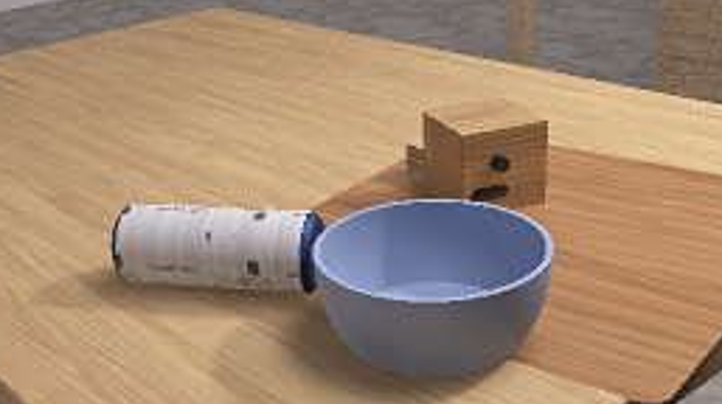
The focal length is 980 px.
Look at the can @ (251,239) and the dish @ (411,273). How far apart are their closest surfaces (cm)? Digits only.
1.6
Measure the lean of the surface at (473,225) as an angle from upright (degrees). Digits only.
6
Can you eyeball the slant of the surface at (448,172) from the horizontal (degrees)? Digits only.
90
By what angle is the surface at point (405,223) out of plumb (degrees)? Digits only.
5
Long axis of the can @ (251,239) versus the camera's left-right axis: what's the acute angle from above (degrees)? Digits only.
12
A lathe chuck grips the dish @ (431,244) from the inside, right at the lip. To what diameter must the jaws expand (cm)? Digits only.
12.9
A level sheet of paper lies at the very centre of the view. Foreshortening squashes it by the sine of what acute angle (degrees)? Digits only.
23
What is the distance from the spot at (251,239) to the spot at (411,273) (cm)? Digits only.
10.5
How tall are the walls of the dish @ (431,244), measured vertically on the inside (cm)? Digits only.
5.1
